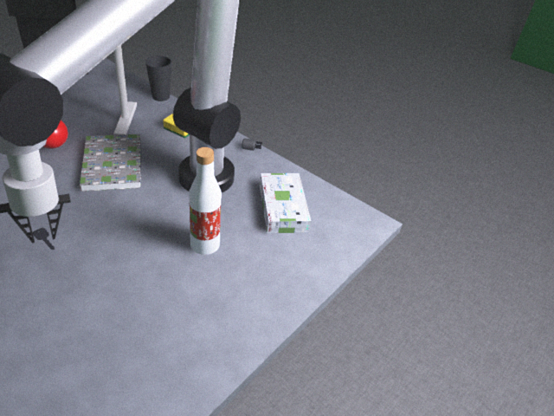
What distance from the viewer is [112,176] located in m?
1.136

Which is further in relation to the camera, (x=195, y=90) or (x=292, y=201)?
(x=292, y=201)

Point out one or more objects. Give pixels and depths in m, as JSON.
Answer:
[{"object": "bottle", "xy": [204, 205], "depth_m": 0.924}, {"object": "box", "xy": [284, 204], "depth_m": 1.094}, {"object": "book", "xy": [112, 163], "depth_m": 1.171}, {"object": "cup", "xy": [159, 76], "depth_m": 1.371}]

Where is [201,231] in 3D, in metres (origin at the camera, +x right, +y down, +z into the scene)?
(-0.146, 0.046, 0.969)

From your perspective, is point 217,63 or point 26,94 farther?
point 217,63

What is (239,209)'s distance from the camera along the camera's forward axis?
3.681ft

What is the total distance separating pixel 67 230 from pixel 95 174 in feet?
0.555

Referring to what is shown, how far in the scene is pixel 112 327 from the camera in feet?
2.834

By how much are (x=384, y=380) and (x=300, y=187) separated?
747 millimetres

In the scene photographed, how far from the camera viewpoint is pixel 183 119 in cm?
105.2

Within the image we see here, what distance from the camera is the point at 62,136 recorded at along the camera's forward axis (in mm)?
1196

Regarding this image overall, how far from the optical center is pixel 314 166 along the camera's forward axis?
2316 mm

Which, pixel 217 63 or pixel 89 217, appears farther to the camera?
pixel 89 217

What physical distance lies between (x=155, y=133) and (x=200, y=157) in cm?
49.0

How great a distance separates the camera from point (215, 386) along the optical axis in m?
0.803

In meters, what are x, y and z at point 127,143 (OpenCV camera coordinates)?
(-0.371, -0.160, 1.236)

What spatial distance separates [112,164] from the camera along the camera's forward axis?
3.836 feet

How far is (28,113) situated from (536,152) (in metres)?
2.503
